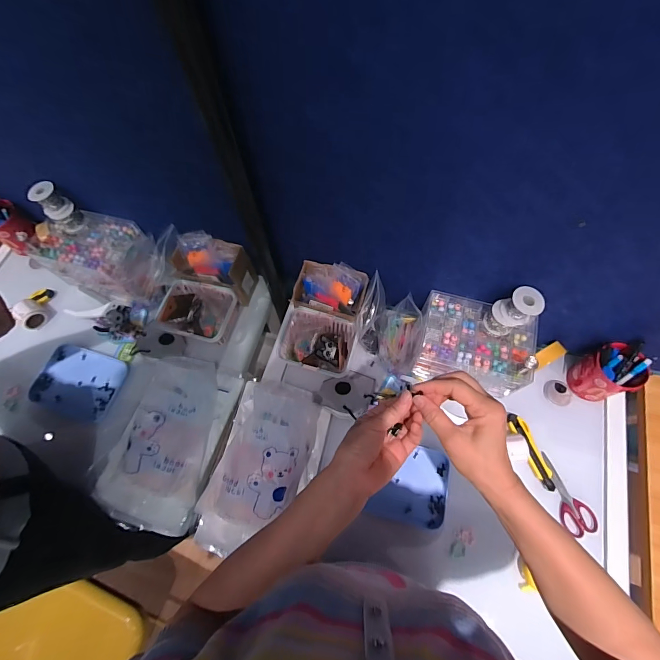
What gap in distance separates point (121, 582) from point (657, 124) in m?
1.74

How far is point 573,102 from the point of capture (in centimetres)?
37.4

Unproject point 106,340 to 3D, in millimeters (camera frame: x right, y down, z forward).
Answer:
(-537, 24, 871)

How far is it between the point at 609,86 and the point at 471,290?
0.39 m

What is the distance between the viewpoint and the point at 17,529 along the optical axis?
54.4cm

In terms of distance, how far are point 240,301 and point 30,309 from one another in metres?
0.50

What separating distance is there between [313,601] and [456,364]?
19.46 inches

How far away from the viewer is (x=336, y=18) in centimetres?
36.6

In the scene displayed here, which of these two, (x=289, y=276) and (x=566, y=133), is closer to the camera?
(x=566, y=133)

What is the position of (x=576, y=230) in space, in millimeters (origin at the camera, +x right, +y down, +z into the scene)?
(350, -141, 515)

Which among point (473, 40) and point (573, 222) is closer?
point (473, 40)

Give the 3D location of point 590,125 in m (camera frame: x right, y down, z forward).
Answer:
(0.278, -0.218, 0.387)

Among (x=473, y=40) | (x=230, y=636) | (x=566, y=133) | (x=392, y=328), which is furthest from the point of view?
(x=392, y=328)

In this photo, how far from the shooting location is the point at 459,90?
0.39 meters

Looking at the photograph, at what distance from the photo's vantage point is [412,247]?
64.6cm

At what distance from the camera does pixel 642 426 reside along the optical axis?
0.77 metres

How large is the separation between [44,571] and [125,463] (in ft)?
0.74

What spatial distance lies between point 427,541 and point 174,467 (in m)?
0.51

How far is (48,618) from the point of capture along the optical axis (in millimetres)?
1018

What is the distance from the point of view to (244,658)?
0.854ft

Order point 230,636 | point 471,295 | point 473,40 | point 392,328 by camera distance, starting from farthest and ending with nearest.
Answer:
point 392,328 > point 471,295 > point 473,40 > point 230,636

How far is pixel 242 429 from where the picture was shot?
752 mm

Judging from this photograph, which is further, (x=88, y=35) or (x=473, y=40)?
(x=88, y=35)
